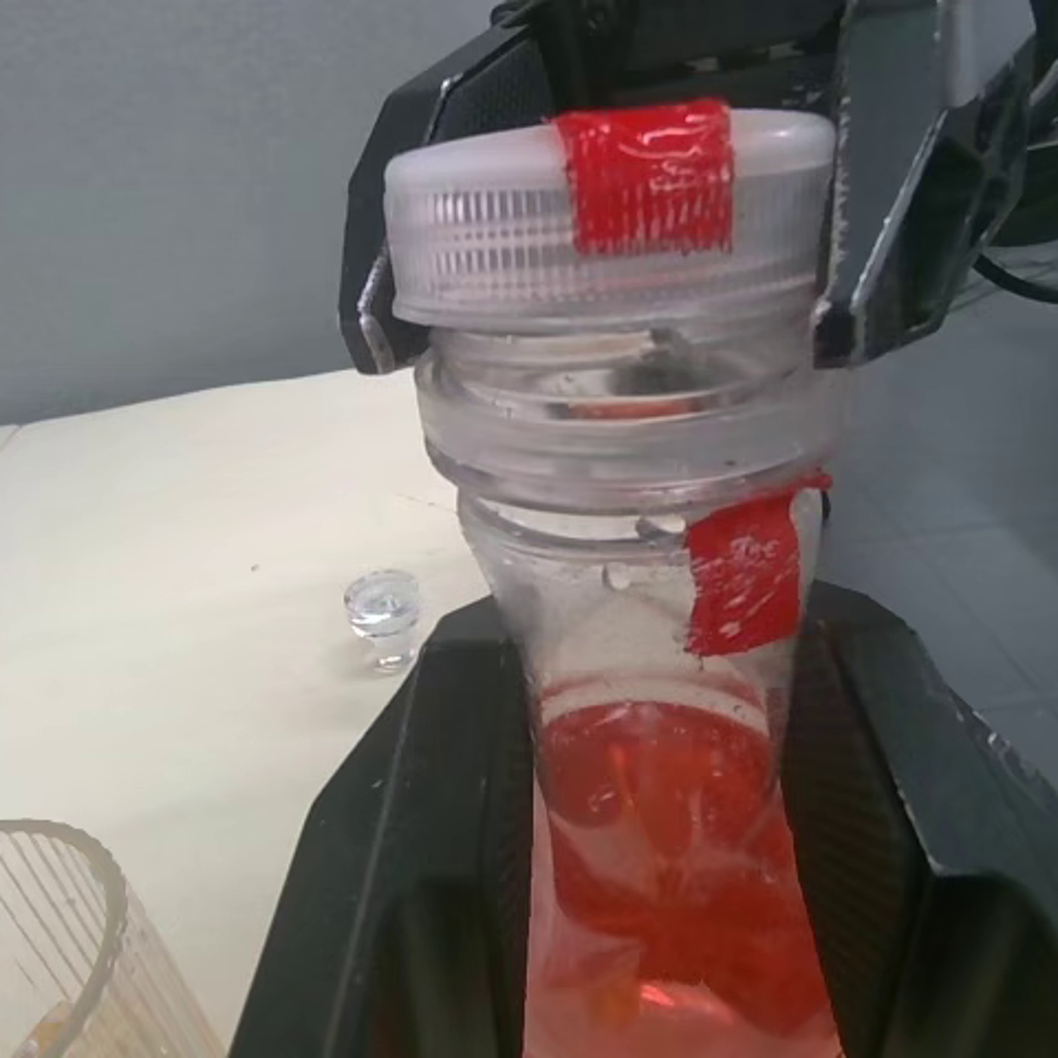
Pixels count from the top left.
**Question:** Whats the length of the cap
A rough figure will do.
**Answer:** 33 millimetres

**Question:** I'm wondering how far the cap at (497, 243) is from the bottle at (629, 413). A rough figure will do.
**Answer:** 15 millimetres

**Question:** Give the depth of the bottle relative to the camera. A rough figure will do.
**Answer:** 64 millimetres

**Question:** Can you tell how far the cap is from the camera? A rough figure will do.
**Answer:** 61 millimetres

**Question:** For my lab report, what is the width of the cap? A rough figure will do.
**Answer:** 14 millimetres

